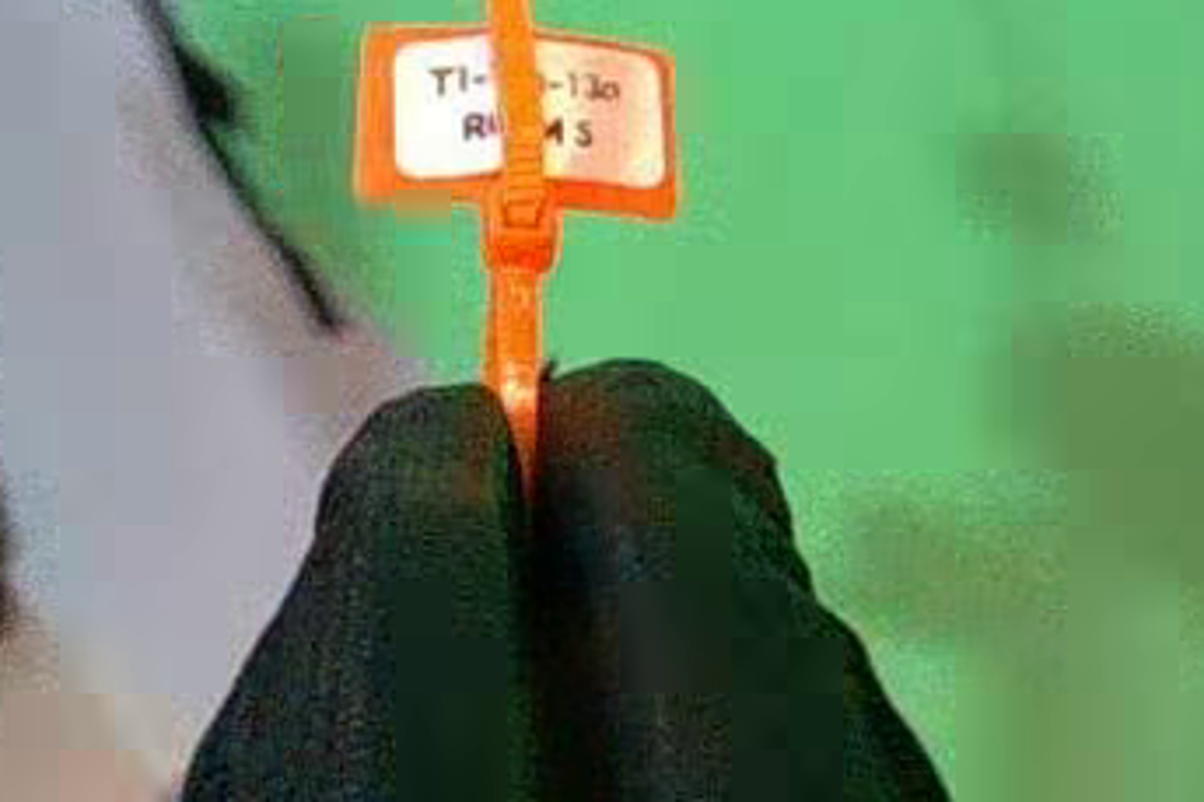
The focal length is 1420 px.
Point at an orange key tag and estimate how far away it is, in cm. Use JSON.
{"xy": [523, 124], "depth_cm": 11.9}
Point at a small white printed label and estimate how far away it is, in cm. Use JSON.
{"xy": [600, 89], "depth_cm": 12.6}
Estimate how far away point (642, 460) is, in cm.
8.1
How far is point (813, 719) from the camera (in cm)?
6.3
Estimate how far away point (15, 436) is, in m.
0.779
